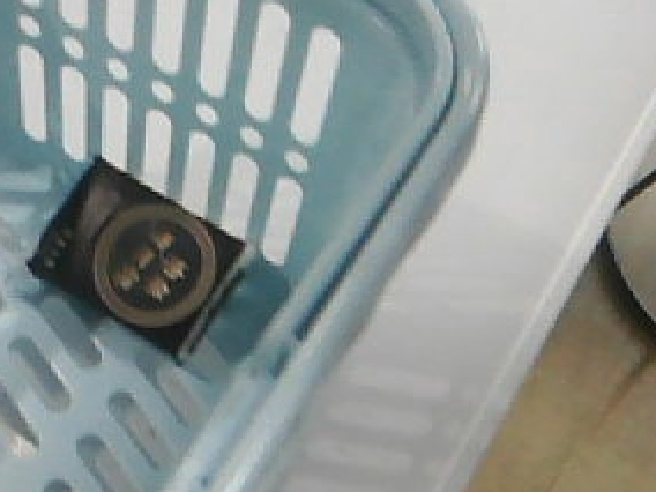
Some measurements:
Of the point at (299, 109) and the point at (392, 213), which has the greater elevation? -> point at (392, 213)
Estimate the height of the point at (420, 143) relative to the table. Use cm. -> 17.5
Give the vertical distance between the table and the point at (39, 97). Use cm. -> 4.9
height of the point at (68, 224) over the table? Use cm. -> 3.7
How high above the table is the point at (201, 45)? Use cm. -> 11.8
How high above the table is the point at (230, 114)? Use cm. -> 9.5
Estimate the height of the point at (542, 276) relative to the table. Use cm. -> 0.0
